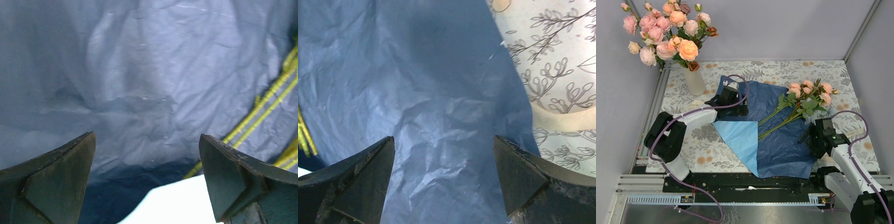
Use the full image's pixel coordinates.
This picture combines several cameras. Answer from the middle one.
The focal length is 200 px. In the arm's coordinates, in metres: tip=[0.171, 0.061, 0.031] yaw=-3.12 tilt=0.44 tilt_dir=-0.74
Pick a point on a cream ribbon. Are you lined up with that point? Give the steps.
Cream ribbon: at (591, 117)
Spot straight below the gripper: (453, 122)
Offset right in the image ≈ 0.095 m
Offset up in the image ≈ 0.020 m
Image right, in the arm's axes = (cos(yaw), sin(yaw)) = (cos(-3.12), sin(-3.12)) = (-1.000, -0.022)
Image up, in the arm's axes = (-sin(yaw), cos(yaw)) = (0.022, -1.000)
Move = offset right × image right + offset up × image up = 0.095 × (-1.000, -0.022) + 0.020 × (0.022, -1.000) = (-0.095, -0.022) m
Goal = tip + move = (0.171, 0.061) + (-0.095, -0.022) = (0.076, 0.039) m
Length of the move = √((-0.095)² + (-0.022)²) = 0.098 m
Lined up (within 0.02 m)? 0.098 ≥ 0.02, so no
